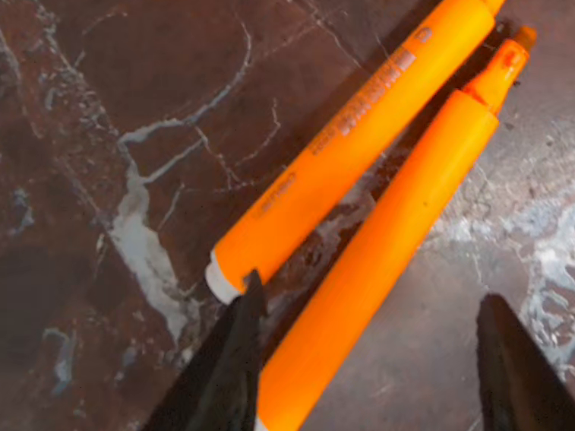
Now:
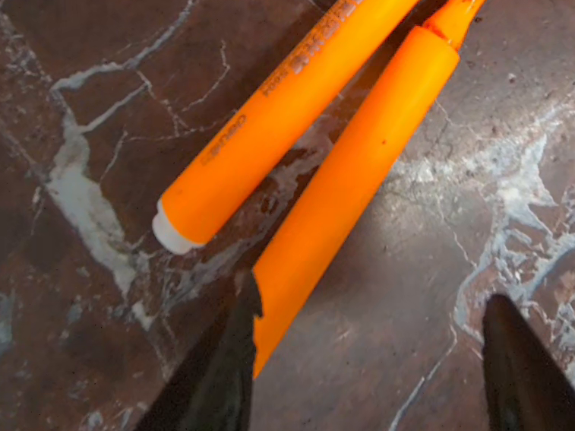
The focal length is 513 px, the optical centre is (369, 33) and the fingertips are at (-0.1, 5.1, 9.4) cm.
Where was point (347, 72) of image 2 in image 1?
[390, 133]
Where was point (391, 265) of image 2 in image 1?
[429, 322]
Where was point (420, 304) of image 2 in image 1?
[457, 364]
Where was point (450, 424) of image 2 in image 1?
out of view
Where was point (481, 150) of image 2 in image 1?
[518, 211]
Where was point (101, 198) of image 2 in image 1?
[158, 246]
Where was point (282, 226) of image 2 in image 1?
[325, 279]
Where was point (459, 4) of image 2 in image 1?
[498, 71]
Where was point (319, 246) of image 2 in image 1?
[360, 301]
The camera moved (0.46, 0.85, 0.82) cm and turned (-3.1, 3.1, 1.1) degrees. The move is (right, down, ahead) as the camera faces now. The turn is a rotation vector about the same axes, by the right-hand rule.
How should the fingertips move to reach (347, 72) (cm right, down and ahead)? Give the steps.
Match in image 1: (390, 133)
Lens distortion: small, but non-square pixels can throw off triangulation
Estimated depth ≈ 13.1 cm
Right of the camera = (x - centre x) · depth / focal length = (347 - 369) · 13.1 / 513 = -0.6 cm
Down from the camera = (y - centre y) · depth / focal length = (72 - 33) · 13.1 / 513 = 1.0 cm
From the fingertips = (right, down, depth) - fingertips = (-0.6, 1.0, 13.1) - (-0.1, 5.1, 9.4) = (-0.5, -4.1, 3.7) cm
Between the fingers? no
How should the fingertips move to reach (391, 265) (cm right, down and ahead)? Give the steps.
Match in image 1: (429, 322)
Lens distortion: small, but non-square pixels can throw off triangulation
Estimated depth ≈ 14.5 cm
Right of the camera ≈ 0.6 cm
Down from the camera ≈ 6.1 cm
From the fingertips = (right, down, depth) - fingertips = (0.6, 6.1, 14.5) - (-0.1, 5.1, 9.4) = (0.7, 1.0, 5.1) cm
Between the fingers? no
